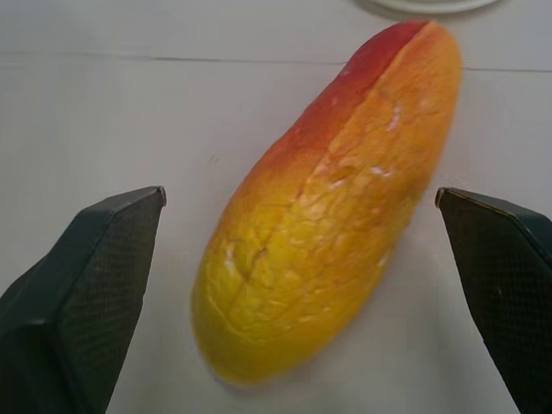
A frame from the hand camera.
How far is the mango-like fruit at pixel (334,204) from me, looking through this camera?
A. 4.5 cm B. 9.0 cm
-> B
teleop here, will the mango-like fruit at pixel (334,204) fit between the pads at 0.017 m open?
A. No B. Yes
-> A
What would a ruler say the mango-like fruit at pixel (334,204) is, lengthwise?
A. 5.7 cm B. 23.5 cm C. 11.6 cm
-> C
